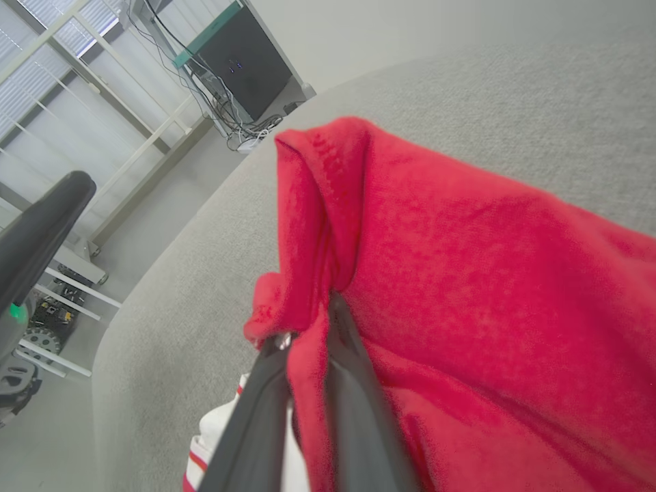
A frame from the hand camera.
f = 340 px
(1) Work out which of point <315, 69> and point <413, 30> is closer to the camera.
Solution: The closer one is point <413, 30>.
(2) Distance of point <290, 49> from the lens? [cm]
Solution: 91.1 centimeters, roughly.
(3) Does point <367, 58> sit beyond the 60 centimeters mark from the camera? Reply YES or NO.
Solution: YES
